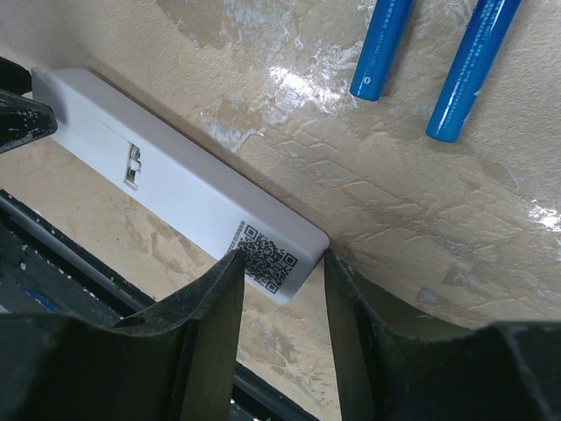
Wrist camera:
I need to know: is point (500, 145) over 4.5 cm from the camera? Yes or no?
Yes.
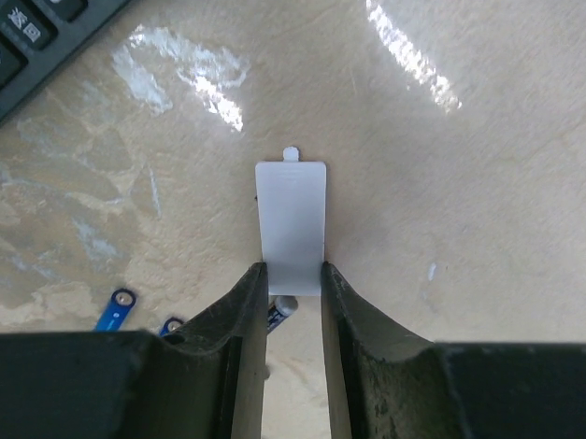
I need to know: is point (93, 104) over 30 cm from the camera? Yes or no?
No.
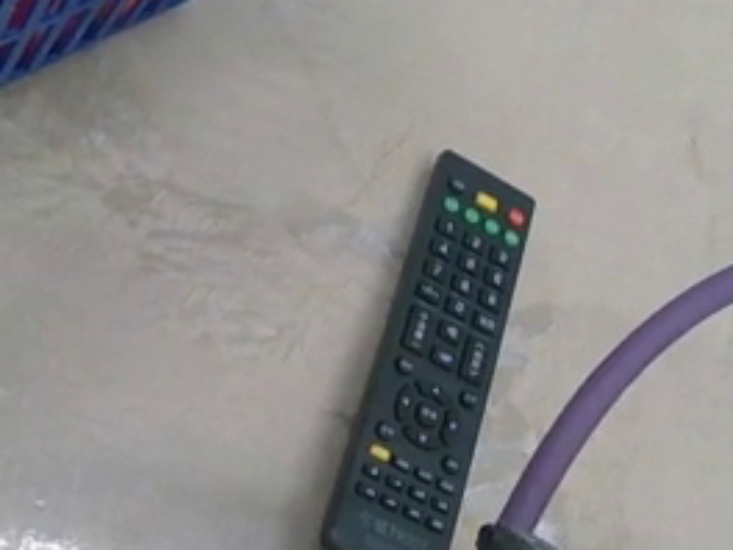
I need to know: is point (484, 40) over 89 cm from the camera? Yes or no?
No.
